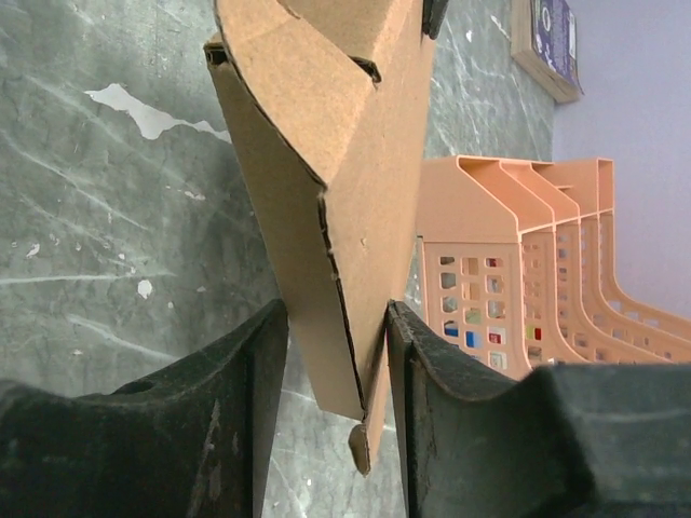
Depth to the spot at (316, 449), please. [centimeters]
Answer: Approximately 28.5 centimeters
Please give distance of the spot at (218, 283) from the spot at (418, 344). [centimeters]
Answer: Approximately 15.6 centimeters
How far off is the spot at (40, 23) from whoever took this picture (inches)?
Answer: Approximately 6.6 inches
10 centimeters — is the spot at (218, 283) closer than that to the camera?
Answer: No
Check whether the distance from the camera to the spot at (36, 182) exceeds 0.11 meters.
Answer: Yes
